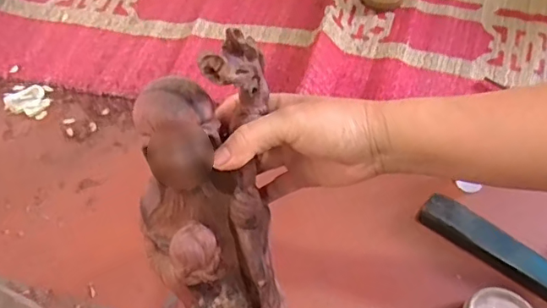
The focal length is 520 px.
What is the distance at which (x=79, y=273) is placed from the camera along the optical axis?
2.212ft

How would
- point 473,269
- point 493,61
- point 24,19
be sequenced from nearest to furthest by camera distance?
point 473,269, point 493,61, point 24,19

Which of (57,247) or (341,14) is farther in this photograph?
(341,14)

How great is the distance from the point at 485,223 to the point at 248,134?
40.9cm

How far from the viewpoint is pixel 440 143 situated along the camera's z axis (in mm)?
308

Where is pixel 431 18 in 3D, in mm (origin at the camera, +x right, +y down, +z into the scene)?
(258, -220, 839)

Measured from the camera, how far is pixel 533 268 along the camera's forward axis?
59.6cm

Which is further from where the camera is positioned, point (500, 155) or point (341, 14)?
point (341, 14)

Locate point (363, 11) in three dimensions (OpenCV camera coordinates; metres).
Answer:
(0.148, -0.232, 0.854)

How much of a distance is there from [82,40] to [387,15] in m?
0.487

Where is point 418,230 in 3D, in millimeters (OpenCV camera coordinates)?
(187, 98, 657)

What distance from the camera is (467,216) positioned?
0.624 m

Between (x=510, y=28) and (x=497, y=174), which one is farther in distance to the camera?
(x=510, y=28)

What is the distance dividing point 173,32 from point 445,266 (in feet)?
1.787

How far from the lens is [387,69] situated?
0.784 meters

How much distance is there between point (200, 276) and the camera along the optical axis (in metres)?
0.357

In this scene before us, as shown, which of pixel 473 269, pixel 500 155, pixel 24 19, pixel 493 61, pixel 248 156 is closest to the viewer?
pixel 500 155

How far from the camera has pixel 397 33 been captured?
0.824 m

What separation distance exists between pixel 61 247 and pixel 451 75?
1.956 ft

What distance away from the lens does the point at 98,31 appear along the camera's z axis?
0.872 metres

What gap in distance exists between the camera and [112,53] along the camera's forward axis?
2.769 feet

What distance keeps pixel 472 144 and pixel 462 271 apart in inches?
15.26

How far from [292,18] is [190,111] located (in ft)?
1.940
